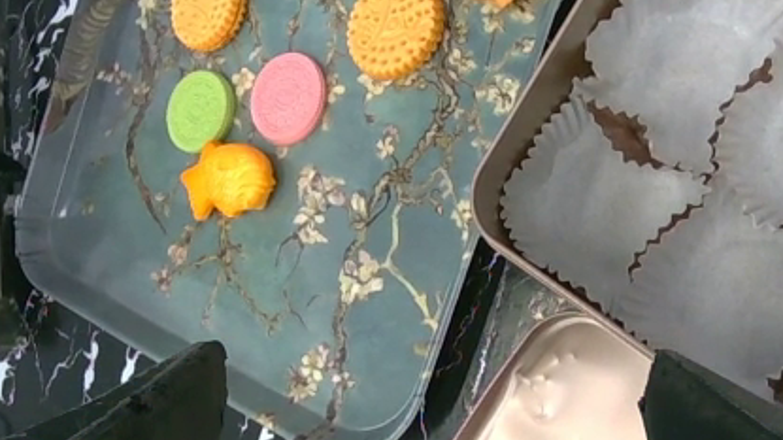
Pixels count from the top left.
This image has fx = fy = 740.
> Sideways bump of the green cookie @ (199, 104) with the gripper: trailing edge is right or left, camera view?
Right
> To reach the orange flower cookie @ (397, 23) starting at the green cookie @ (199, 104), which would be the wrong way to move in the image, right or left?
Left
